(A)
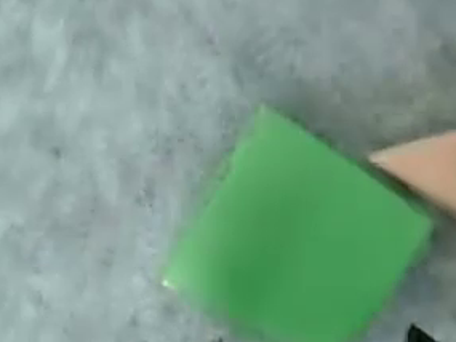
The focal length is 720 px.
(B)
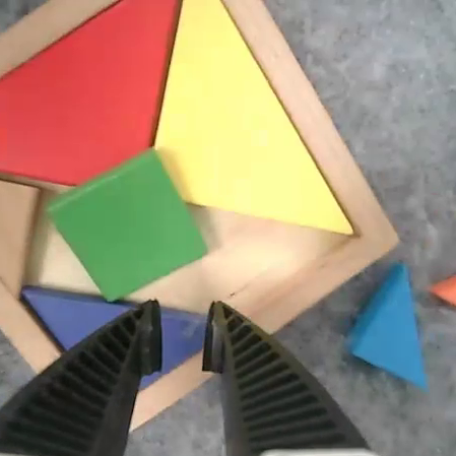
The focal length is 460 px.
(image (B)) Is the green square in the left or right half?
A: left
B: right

A

